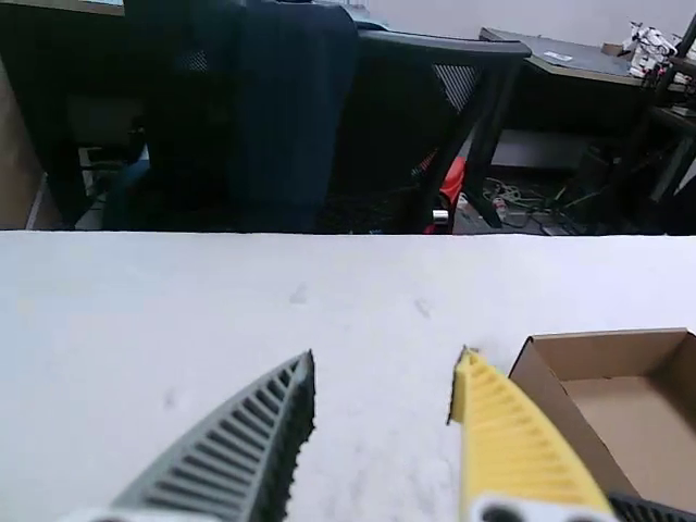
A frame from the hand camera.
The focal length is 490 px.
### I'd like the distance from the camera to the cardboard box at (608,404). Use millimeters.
Approx. 414 mm.

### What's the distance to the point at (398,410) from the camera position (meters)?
Approx. 0.354 m.

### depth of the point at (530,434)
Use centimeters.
Approx. 9.0 cm.

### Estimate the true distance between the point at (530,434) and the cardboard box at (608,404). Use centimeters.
Approx. 38.2 cm.

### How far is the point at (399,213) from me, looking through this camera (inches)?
Approx. 35.9 in.

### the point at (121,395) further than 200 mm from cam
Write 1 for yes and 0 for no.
1

